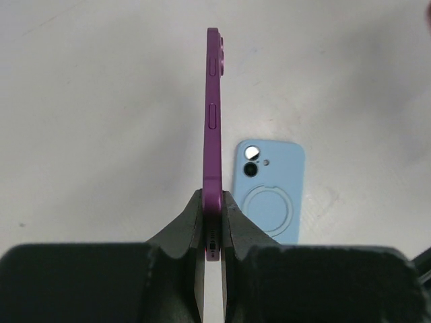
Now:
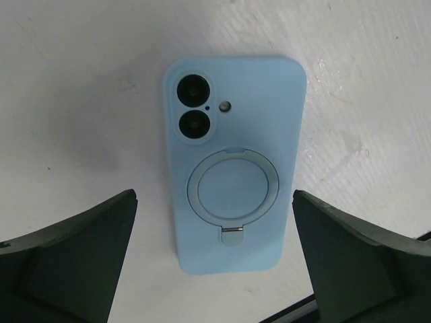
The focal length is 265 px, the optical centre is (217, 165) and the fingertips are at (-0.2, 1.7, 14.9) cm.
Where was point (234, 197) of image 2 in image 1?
[267, 216]
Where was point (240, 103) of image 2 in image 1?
[273, 163]
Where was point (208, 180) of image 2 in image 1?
[254, 201]
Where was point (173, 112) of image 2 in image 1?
[241, 161]
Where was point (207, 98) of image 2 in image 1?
[258, 157]
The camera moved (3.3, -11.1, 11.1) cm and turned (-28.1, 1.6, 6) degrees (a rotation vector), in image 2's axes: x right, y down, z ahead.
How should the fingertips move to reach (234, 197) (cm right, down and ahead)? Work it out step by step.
Match in image 1: (267, 216)
Lens distortion: small
Without the rotation = (267, 216) rotated by (28.1, -1.6, -6) degrees = (259, 78)
Shift in y = 78 - 197 = -119 px
Pixels from centre = 78 - 165 = -87 px
Depth = (focal length * move down - pixels from centre * move ahead) / shift = (265 * (-11.1) - (-87) * 11.1) / (-119) = (-2941.5 - (-965.7)) / (-119) = -1975.8 / (-119) = 16.6 cm
Right of the camera = (x - centre x) * depth / focal length = (234 - 217) * 16.6 / 265 = 1.1 cm
Down from the camera = (y - centre y) * depth / focal length = (197 - 165) * 16.6 / 265 = 2.0 cm
Offset = (right, down, depth) - fingertips = (1.1, 2.0, 16.6) - (-0.2, 1.7, 14.9) = (1.3, 0.3, 1.7) cm
Would the fingertips close on that exact spot? maybe
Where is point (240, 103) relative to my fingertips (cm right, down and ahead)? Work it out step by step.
Match in image 1: (273, 163)
Lens distortion: small
Without the rotation = (273, 163) rotated by (28.1, -1.6, -6) degrees = (264, 15)
Shift in y = 15 - 103 = -88 px
Pixels from centre = 15 - 165 = -150 px
Depth = (focal length * move down - pixels from centre * move ahead) / shift = (265 * (-11.1) - (-150) * 11.1) / (-88) = (-2941.5 - (-1665)) / (-88) = -1276.5 / (-88) = 14.5 cm
Right of the camera = (x - centre x) * depth / focal length = (240 - 217) * 14.5 / 265 = 1.3 cm
Down from the camera = (y - centre y) * depth / focal length = (103 - 165) * 14.5 / 265 = -3.4 cm
Offset = (right, down, depth) - fingertips = (1.3, -3.4, 14.5) - (-0.2, 1.7, 14.9) = (1.5, -5.1, -0.4) cm
Would the fingertips close on that exact spot? no
